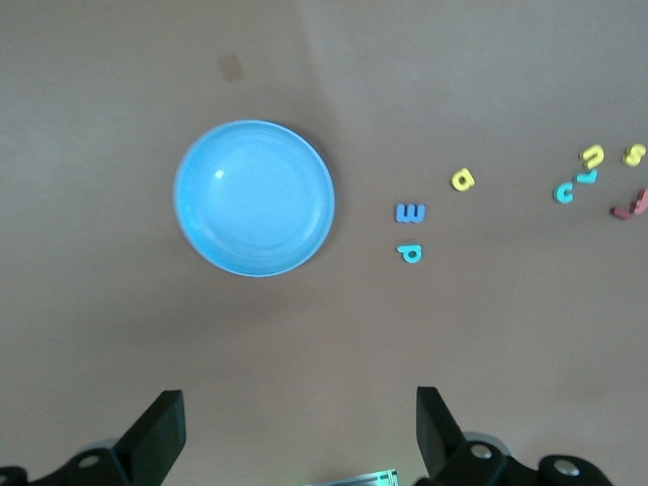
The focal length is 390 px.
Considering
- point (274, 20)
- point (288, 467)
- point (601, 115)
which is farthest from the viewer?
point (288, 467)

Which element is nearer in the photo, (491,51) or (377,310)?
(491,51)

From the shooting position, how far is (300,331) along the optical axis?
0.57 m

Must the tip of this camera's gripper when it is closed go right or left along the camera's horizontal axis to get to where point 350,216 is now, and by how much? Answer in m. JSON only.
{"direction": "right", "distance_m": 0.042}

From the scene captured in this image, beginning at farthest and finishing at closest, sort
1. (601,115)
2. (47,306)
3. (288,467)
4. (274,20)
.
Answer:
(288,467), (47,306), (601,115), (274,20)

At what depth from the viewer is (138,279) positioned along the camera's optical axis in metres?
0.54

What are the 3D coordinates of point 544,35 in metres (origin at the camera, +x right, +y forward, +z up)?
(0.262, 0.470, 0.256)

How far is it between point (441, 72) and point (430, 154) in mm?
99

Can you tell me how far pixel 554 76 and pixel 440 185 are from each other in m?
0.19

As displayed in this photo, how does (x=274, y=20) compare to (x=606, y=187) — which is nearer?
(x=274, y=20)

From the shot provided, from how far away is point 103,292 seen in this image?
0.55 metres

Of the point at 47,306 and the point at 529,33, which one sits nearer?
the point at 529,33

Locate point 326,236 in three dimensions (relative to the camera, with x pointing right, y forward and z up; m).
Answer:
(-0.001, 0.531, 0.015)

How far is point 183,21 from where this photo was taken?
0.46 m

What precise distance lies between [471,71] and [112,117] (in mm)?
447

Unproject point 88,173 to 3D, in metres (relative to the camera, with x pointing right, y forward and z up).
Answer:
(-0.307, 0.501, 0.095)

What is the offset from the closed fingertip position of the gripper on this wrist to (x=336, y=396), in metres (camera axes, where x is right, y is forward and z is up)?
(0.025, 0.434, -0.166)

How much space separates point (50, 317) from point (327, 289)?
1.304 feet

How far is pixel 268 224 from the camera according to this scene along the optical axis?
520 mm

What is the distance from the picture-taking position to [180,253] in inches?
20.98

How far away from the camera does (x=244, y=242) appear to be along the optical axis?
0.53 metres

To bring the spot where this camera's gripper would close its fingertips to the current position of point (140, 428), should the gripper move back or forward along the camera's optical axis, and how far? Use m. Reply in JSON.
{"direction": "back", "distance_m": 0.044}

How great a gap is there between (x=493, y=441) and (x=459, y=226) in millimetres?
363

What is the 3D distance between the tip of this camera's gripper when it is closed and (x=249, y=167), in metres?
0.38

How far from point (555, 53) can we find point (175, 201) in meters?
0.51

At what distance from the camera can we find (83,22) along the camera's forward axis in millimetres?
455

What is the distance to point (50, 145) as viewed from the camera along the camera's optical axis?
49.1 centimetres
